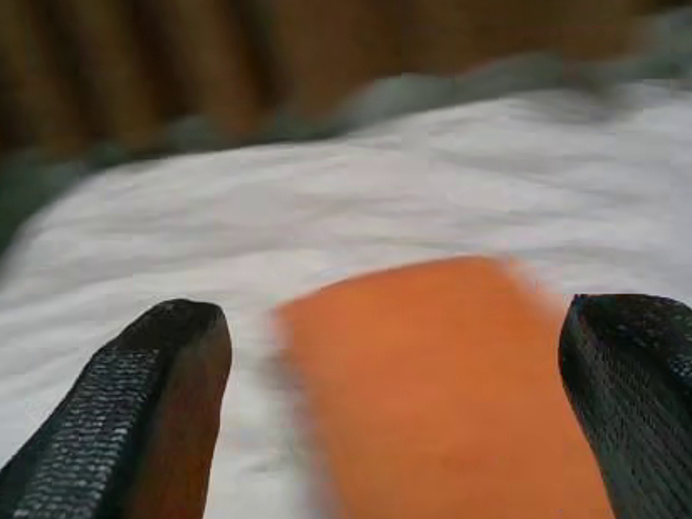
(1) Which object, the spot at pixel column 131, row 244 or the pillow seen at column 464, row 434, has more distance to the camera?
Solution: My answer is the spot at pixel column 131, row 244.
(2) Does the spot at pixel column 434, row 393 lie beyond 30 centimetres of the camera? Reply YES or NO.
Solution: YES.
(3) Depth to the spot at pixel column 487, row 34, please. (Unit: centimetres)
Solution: That's 99.4 centimetres.
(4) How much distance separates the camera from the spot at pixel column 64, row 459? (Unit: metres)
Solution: I'd say 0.063 metres.
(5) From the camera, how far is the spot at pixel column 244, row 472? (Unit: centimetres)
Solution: Approximately 51.9 centimetres.
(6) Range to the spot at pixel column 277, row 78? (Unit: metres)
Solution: Depth: 1.009 metres.
